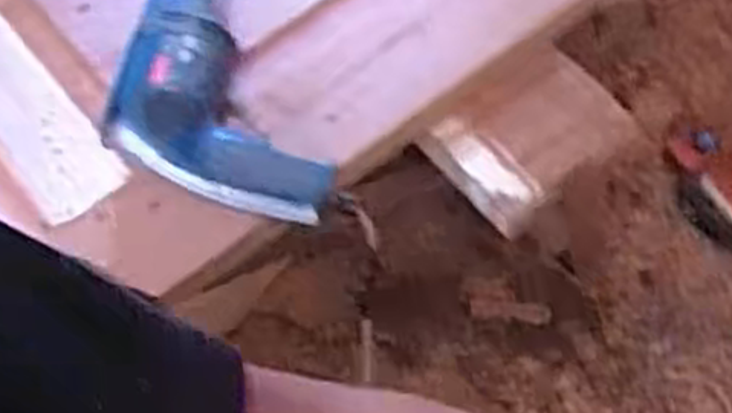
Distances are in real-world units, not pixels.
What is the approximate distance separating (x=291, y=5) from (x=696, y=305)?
985mm

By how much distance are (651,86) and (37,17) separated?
3.475ft

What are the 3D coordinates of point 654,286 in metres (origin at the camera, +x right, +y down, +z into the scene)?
(0.429, 0.119, 1.766)

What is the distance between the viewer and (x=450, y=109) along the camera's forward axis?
950 millimetres

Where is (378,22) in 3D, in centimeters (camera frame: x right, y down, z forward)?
(1.0, -14.9, 95.1)

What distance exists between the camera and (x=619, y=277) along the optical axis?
175.8 cm

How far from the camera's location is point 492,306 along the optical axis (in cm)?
176.1

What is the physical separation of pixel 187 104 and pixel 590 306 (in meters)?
1.008

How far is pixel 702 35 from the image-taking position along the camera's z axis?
1813 millimetres

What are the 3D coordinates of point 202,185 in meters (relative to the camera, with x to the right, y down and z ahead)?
(-0.119, -0.015, 0.853)

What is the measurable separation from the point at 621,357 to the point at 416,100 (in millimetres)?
928

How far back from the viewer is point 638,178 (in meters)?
1.785

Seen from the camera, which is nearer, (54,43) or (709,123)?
(54,43)

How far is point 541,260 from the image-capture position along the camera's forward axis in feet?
5.707

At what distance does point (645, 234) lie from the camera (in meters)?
1.782

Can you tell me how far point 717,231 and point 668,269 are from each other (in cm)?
10.1

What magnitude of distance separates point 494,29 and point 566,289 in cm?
85.8

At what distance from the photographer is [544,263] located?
1.740 m

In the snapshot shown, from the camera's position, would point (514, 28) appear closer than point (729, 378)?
Yes

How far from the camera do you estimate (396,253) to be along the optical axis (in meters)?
1.776
